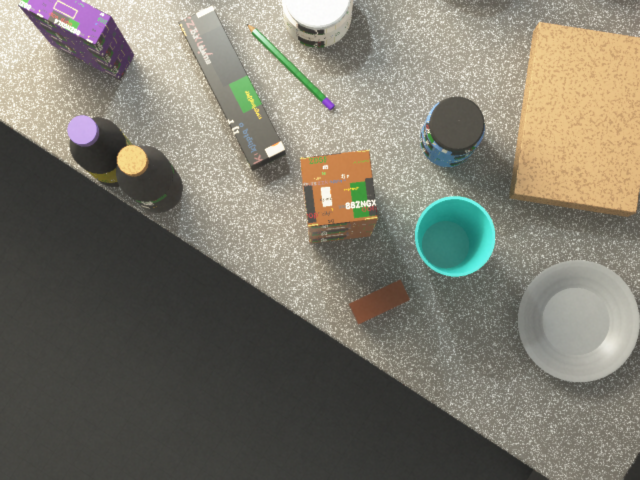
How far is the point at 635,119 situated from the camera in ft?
5.17

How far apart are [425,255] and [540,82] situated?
0.24 meters

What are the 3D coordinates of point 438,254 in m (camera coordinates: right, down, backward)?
(0.141, 0.017, -1.605)

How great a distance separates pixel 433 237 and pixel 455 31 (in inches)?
9.96

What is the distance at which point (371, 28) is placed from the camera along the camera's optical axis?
5.358 feet

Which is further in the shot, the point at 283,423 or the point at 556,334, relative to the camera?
the point at 283,423

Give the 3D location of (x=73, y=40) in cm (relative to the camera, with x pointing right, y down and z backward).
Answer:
(-27.3, -22.1, -149.0)

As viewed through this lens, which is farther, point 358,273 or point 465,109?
point 358,273

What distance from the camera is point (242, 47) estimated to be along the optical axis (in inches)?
64.19

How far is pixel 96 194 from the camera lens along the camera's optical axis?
2.34 metres

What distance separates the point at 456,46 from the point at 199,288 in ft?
2.80

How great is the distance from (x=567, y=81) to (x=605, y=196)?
14.2 cm

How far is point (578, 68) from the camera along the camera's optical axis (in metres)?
1.58

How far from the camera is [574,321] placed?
159.9cm

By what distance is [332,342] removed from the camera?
2322 mm

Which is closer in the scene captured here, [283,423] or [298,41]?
[298,41]

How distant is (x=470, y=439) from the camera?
230.8cm
